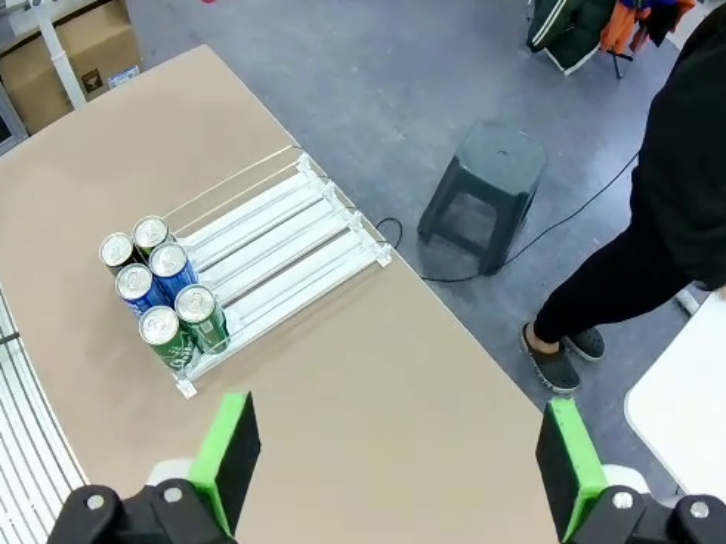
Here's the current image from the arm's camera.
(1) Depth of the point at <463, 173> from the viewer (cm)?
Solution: roughly 155.5 cm
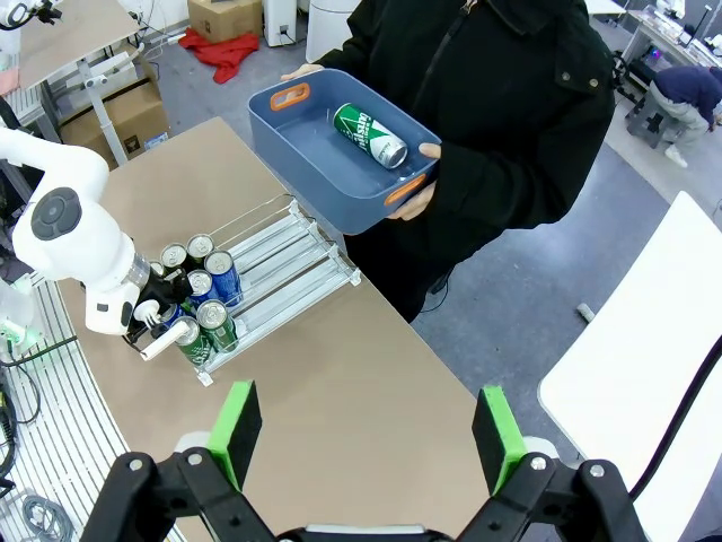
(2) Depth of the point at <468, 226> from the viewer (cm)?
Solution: roughly 73.6 cm
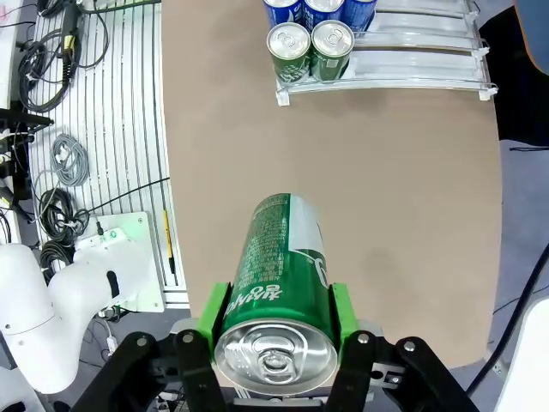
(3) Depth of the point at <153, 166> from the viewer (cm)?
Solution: roughly 65.4 cm
